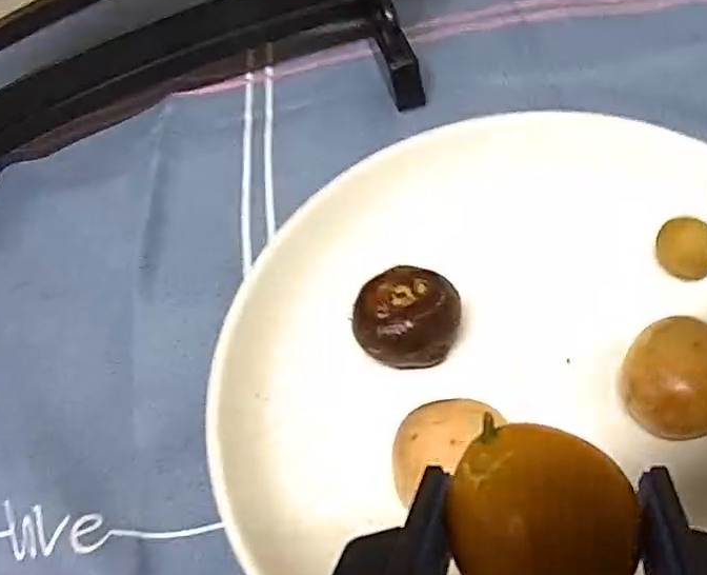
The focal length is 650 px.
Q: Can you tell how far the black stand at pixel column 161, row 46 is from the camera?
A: About 369 mm from the camera.
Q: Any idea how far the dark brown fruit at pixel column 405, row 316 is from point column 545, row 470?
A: About 138 mm, straight-line.
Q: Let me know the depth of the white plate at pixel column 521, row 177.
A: Roughly 277 mm from the viewpoint.
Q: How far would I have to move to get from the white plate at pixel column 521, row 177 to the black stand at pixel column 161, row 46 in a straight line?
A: About 238 mm apart.
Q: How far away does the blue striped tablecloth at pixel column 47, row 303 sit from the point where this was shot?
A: The blue striped tablecloth at pixel column 47, row 303 sits about 320 mm away.
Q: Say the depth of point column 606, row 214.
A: Its depth is about 263 mm.
